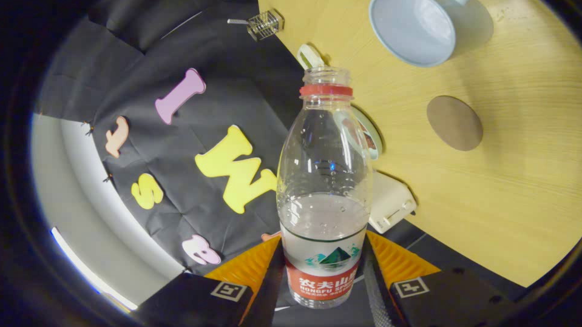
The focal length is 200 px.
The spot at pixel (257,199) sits 0.796 metres from the camera.
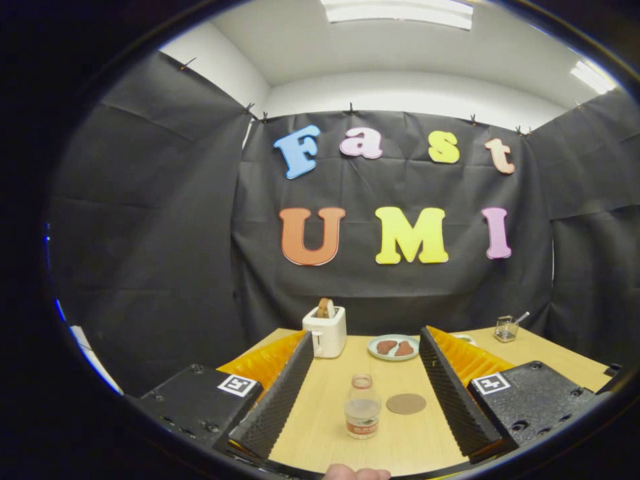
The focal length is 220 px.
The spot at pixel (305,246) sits 0.962 metres from the camera.
